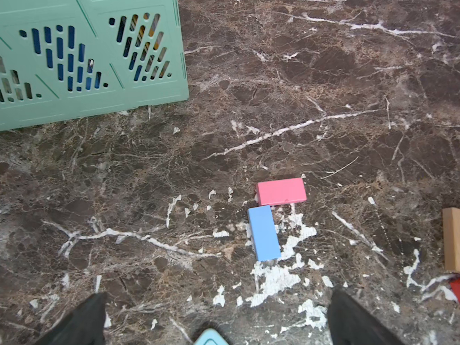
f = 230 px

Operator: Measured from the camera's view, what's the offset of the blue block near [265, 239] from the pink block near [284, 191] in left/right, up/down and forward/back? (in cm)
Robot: 2.8 cm left, then 5.3 cm down, then 1.8 cm back
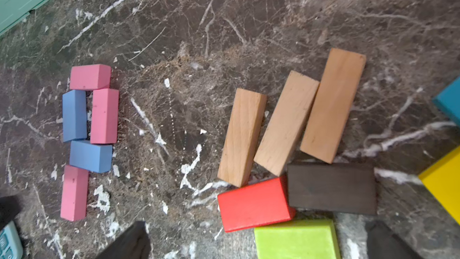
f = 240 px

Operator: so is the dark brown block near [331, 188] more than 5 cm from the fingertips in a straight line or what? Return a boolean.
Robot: True
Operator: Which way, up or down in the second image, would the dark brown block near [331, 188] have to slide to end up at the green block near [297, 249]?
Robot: Down
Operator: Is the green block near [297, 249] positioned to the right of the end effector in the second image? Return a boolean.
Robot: True
